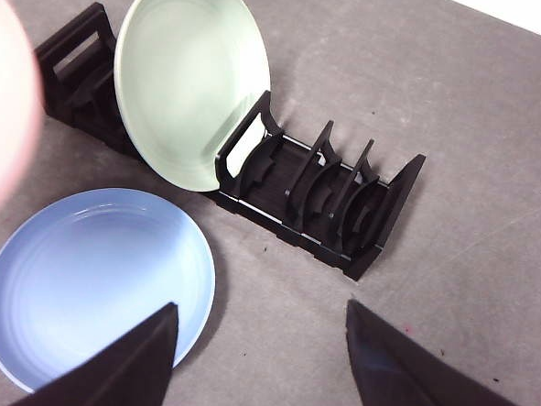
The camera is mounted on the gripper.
Q1. For alignment with the rack located at x=327, y=193, what lateral step should the arm take?
A1. For the rack located at x=327, y=193: 7.1 centimeters to the right.

Q2. Along the tool's pointing axis, how far past the tip is the rack located at x=327, y=193?
A2. 32.4 centimeters more.

